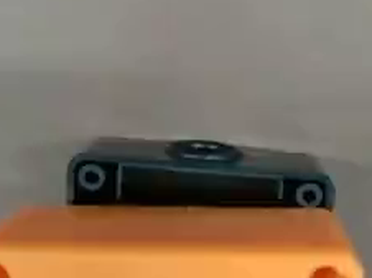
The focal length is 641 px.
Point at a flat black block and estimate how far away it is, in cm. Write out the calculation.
Location: (203, 175)
Edges: (68, 170), (327, 175)
Apparent span = √((327 − 68)² + (175 − 170)²) = 259 px
Physical span ≈ 6.7 cm
Distance from the camera = focal length × physical span / apparent span = 641 × 6.7 / 259 = 16.6 cm
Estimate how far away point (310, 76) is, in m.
0.190
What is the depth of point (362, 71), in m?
0.189
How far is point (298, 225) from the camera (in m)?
0.143
